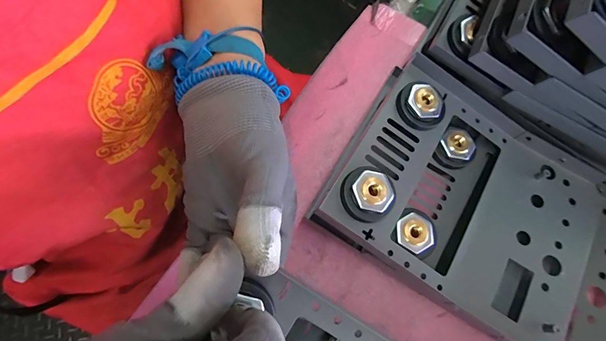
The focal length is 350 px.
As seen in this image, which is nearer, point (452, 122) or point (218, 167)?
point (218, 167)

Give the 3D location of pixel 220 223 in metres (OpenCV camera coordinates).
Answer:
(-0.054, 0.034, 0.230)

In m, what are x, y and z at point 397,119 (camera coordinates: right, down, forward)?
(0.073, -0.039, 0.272)

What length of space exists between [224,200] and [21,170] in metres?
0.112

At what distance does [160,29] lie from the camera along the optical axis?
0.782 feet

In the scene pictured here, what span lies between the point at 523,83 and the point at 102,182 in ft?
0.985

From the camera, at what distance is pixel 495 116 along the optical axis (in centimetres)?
28.5

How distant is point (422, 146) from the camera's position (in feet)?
0.894

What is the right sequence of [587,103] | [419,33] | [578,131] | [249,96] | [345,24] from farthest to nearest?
[345,24]
[419,33]
[578,131]
[587,103]
[249,96]

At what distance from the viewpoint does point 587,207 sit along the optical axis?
28.0 cm

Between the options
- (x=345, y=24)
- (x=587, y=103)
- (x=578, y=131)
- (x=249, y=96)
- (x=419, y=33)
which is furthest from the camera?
(x=345, y=24)

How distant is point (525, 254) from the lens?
26.0 centimetres

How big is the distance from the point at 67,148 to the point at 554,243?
33.6 centimetres

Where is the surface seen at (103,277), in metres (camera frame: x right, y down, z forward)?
(-0.198, 0.106, 0.351)

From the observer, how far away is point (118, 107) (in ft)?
0.709

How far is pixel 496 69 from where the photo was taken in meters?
0.252

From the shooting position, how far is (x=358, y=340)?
0.195 m

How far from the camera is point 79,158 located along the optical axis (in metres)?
0.214

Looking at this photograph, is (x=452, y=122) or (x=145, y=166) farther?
(x=452, y=122)

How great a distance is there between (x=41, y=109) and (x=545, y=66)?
30.3cm

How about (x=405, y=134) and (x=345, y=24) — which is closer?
(x=405, y=134)

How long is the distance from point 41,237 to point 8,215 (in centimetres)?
3.1

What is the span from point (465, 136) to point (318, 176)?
12.5 cm
